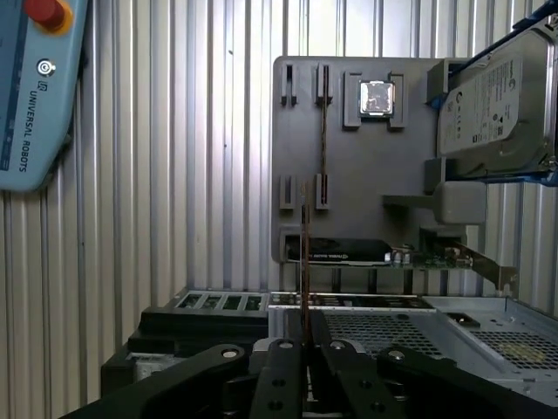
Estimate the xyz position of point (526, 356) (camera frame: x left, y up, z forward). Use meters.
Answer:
(-0.191, -0.111, 0.264)

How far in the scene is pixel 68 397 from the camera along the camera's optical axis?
0.380 meters

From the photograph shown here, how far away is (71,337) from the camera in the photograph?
377 millimetres

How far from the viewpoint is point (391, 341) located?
0.254 metres

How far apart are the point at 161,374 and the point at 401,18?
0.399 metres

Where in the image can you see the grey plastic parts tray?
(349, 175)

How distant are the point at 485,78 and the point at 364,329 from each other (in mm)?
224

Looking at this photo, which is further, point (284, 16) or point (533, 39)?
point (284, 16)

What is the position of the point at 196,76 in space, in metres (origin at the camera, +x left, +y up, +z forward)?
(0.088, 0.145, 0.362)

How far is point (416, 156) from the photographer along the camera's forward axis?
1.177 ft

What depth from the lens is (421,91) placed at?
1.163 ft

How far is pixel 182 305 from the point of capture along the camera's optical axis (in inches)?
12.36

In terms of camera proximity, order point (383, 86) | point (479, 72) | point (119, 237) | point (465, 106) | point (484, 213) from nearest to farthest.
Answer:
point (484, 213), point (479, 72), point (465, 106), point (383, 86), point (119, 237)

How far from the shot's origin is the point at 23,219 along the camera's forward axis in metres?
0.370

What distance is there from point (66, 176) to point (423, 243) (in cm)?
38.5

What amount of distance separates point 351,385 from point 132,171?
34.3 cm

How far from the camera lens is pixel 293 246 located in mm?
310

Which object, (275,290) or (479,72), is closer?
(479,72)
